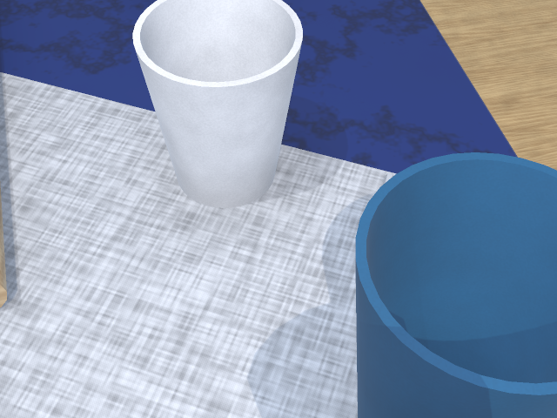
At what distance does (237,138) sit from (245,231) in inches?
2.09

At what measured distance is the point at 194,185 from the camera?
0.35m

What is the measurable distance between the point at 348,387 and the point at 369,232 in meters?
0.11

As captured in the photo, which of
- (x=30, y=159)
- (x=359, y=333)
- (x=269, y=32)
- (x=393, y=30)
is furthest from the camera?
(x=393, y=30)

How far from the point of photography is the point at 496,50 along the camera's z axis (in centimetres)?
175.5

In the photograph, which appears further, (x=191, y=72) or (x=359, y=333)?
(x=191, y=72)

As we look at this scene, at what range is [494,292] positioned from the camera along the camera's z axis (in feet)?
0.84

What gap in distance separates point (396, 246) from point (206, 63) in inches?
6.32

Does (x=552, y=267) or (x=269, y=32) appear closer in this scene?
(x=552, y=267)

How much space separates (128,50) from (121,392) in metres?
0.22

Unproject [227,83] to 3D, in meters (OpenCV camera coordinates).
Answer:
(-0.020, -0.049, 0.287)

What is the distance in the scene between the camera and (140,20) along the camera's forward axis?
0.31 metres

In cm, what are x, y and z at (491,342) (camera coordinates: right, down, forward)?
(7.8, 4.9, 27.1)

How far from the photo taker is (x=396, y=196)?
0.712 feet

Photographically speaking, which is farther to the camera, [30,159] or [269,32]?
[30,159]

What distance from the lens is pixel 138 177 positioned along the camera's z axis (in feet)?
1.21

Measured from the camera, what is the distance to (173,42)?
1.102 feet

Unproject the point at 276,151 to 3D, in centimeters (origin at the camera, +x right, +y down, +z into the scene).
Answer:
(-0.1, -2.7, 34.4)

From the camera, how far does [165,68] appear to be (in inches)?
13.29

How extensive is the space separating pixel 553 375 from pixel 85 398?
0.17 m

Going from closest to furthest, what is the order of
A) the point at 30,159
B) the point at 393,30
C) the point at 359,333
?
the point at 359,333 → the point at 30,159 → the point at 393,30

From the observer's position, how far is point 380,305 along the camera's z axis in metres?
0.19

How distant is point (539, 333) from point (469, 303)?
2.7 cm
